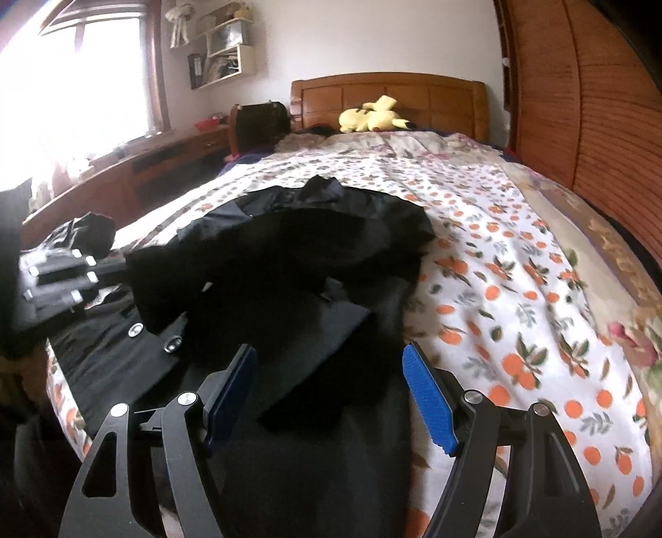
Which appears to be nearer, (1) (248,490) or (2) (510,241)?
(1) (248,490)

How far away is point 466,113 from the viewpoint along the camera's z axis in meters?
1.305

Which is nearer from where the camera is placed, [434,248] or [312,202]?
[434,248]

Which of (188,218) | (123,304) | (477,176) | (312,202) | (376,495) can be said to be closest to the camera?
(376,495)

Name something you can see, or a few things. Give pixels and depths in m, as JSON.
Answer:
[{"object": "headboard", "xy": [390, 90], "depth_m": 1.394}, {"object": "coat", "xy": [314, 289], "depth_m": 0.243}, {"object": "plush toy", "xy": [372, 116], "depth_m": 1.390}, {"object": "bedspread", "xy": [516, 289], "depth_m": 0.261}]

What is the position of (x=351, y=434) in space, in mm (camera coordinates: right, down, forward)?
(12, 95, 137)

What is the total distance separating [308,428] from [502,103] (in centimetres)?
219.0

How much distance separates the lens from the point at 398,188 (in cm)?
58.0

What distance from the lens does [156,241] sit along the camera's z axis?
19.35 inches

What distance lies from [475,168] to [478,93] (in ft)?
3.773

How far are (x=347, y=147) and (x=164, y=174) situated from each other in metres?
1.114

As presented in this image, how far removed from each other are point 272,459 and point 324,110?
6.606 ft

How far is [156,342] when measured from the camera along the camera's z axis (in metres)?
0.226

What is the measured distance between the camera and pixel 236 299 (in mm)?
230

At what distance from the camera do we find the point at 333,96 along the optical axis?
5.000ft

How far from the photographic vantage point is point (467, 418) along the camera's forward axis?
0.208 ft

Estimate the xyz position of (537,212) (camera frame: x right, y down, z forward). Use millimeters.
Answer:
(439, -147, 395)

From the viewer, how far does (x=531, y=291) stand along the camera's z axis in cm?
24.7
